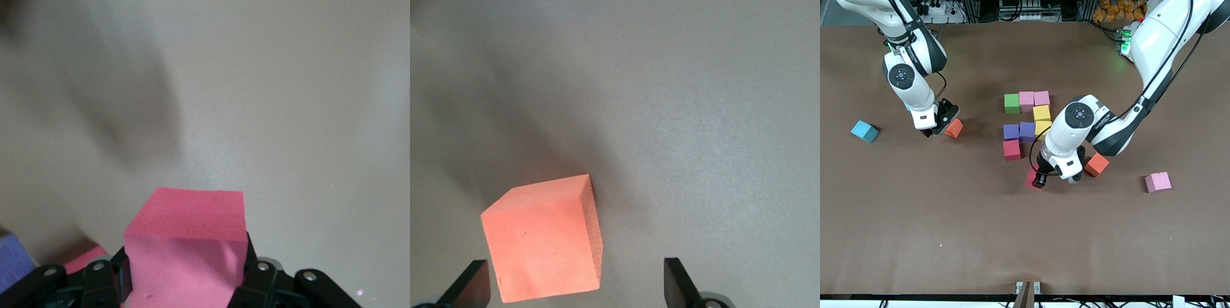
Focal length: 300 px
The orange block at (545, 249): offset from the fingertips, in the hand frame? left 19 millimeters; up 3 millimeters; forward 10 millimeters
